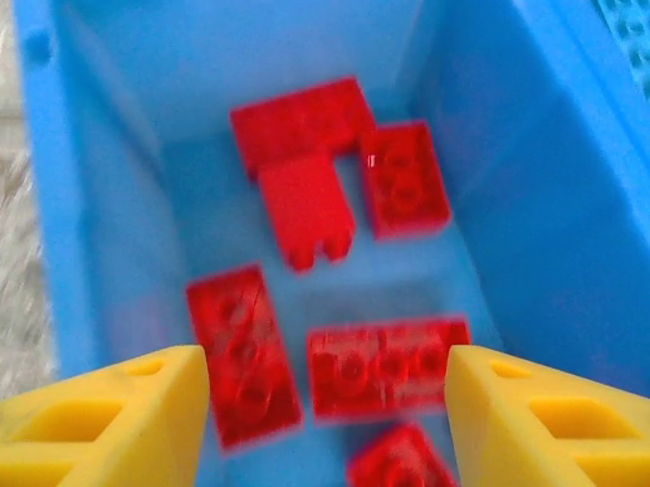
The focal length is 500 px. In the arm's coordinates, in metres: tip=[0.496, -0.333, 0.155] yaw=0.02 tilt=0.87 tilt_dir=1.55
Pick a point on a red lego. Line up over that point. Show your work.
Red lego: at (253, 389)
Spot straight below the gripper: (312, 390)
Offset right in the image ≈ -0.022 m
Offset up in the image ≈ 0.000 m
Image right, in the arm's axes = (cos(yaw), sin(yaw)) = (cos(0.02), sin(0.02)) = (1.000, 0.020)
Image up, in the arm's axes = (-sin(yaw), cos(yaw)) = (-0.020, 1.000)
Move = offset right × image right + offset up × image up = -0.022 × (1.000, 0.020) + 0.000 × (-0.020, 1.000) = (-0.022, 0.000) m
Target = tip + move = (0.496, -0.333) + (-0.022, 0.000) = (0.474, -0.333) m
Length of the move = √((-0.022)² + 0.000²) = 0.022 m
Lined up already (within 0.02 m)? 0.022 ≥ 0.02, so no
